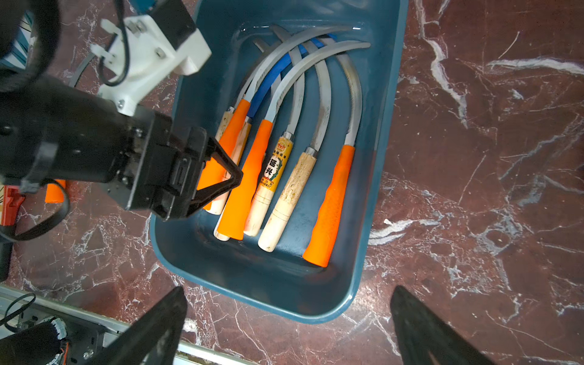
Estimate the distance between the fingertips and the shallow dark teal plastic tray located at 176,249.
The fingertips are 0.222 m from the shallow dark teal plastic tray located at 176,249.
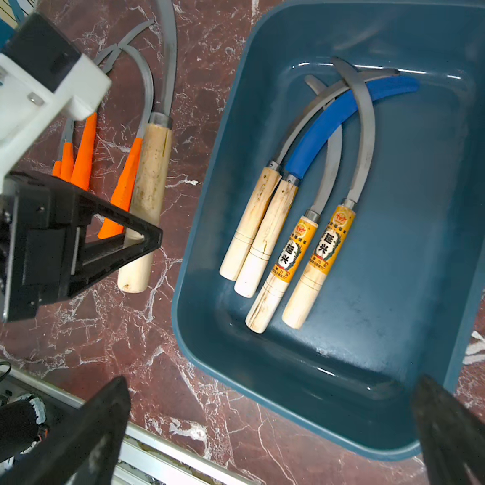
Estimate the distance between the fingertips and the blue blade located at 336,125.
The fingertips are 0.280 m from the blue blade located at 336,125.
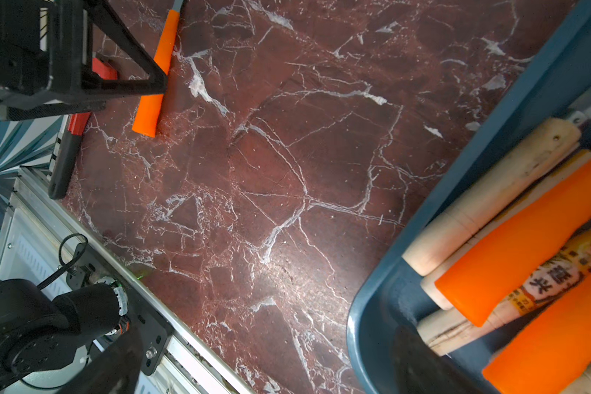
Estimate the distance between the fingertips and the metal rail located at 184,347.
The fingertips are 0.264 m from the metal rail located at 184,347.
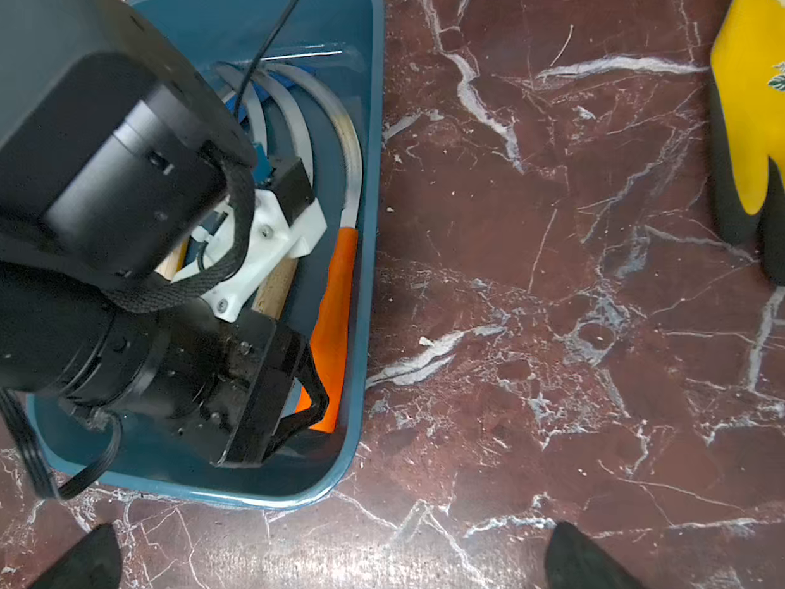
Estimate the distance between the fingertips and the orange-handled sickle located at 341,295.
The fingertips are 0.234 m from the orange-handled sickle located at 341,295.
